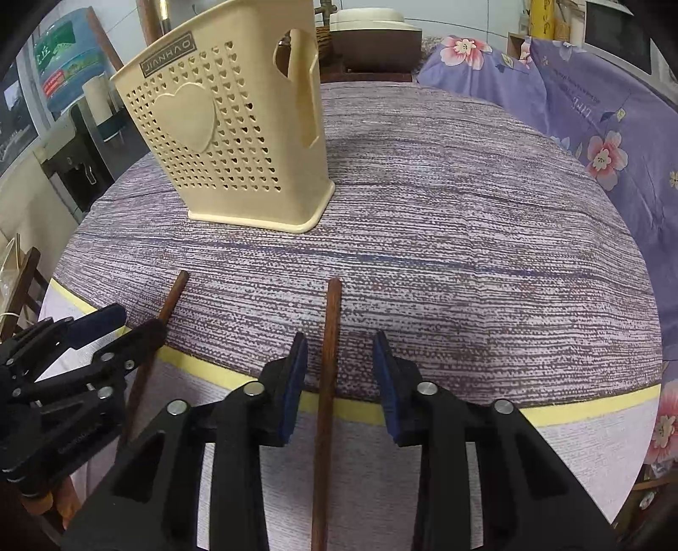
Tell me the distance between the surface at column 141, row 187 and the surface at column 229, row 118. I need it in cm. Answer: That's roughly 29.2 cm.
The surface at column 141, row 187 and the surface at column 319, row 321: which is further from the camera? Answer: Probably the surface at column 141, row 187.
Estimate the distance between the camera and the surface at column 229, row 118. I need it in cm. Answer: Around 11.4 cm.
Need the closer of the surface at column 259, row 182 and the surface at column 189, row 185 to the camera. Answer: The nearer one is the surface at column 259, row 182.
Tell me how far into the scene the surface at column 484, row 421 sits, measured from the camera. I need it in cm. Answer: The camera is 6.3 cm from the surface at column 484, row 421.
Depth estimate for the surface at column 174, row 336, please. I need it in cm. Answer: Close to 14.4 cm.
